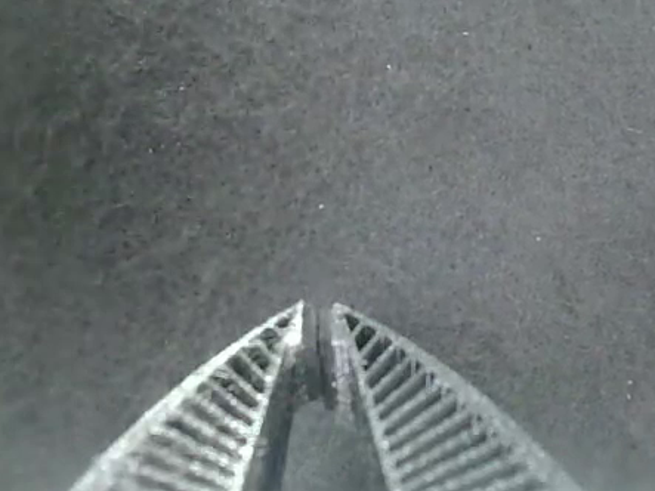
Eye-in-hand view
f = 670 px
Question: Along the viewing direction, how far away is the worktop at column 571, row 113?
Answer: That's 17.8 centimetres.

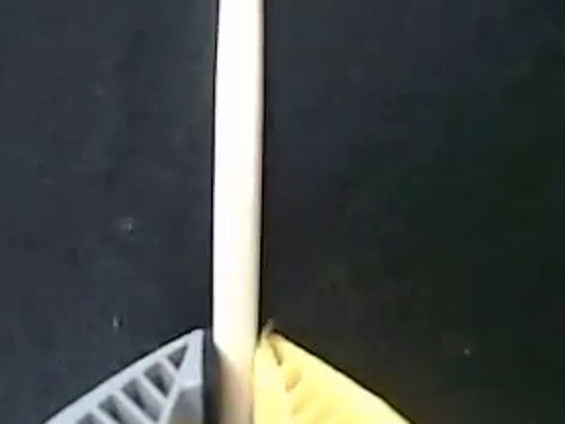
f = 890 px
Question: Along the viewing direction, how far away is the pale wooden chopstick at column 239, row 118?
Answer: That's 13.6 centimetres.

